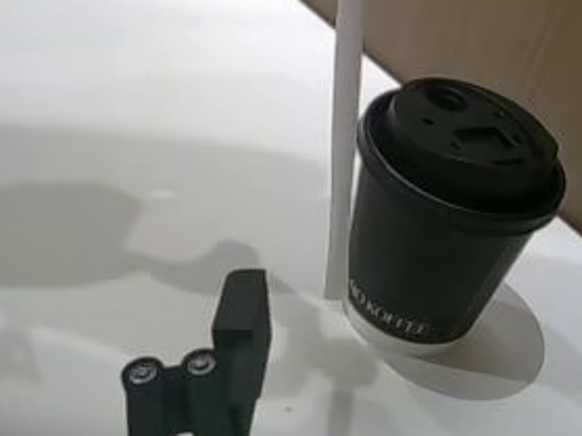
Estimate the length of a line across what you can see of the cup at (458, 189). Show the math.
True size ≈ 11.8 cm
Edge pixels: (447, 348), (466, 83)
Apparent size = √((466 - 447)² + (348 - 83)²) = 266 px
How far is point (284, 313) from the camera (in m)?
0.373
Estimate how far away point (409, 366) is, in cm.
36.5
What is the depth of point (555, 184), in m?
0.330
